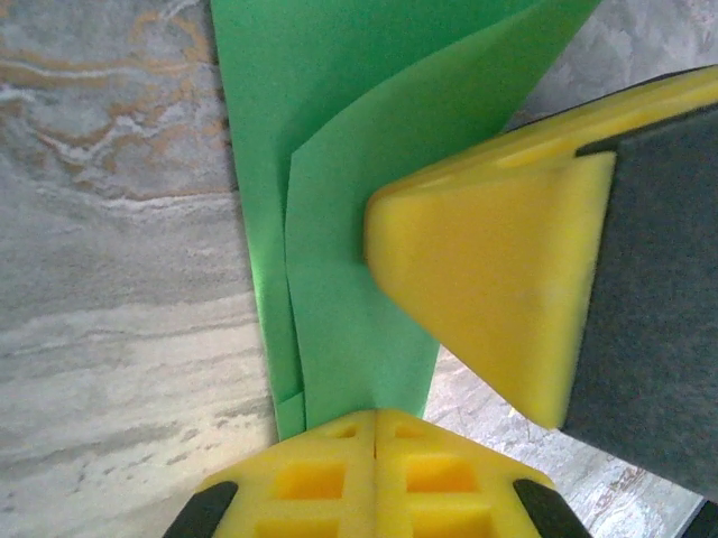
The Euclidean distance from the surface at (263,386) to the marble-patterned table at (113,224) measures 3.6 cm.
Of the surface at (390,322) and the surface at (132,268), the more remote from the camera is the surface at (390,322).
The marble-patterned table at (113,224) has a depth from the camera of 6.0 cm.
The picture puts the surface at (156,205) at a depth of 6.2 cm.
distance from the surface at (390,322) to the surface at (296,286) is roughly 2.4 cm
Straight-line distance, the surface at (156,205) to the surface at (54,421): 3.3 cm.
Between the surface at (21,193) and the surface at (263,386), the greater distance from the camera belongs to the surface at (263,386).
